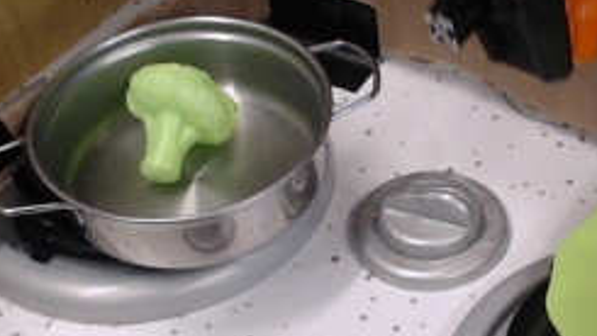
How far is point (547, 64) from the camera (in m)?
0.432
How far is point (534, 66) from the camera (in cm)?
44.3
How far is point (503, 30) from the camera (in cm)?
44.0
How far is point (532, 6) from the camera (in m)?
0.410
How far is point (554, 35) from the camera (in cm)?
42.6
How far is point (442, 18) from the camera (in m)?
0.404
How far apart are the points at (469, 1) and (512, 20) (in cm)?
2.0
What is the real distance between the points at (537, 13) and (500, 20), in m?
0.026
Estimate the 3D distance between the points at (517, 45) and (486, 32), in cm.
1.0
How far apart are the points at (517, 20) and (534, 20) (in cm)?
0.5
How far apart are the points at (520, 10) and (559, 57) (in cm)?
2.8
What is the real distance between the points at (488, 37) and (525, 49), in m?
0.012
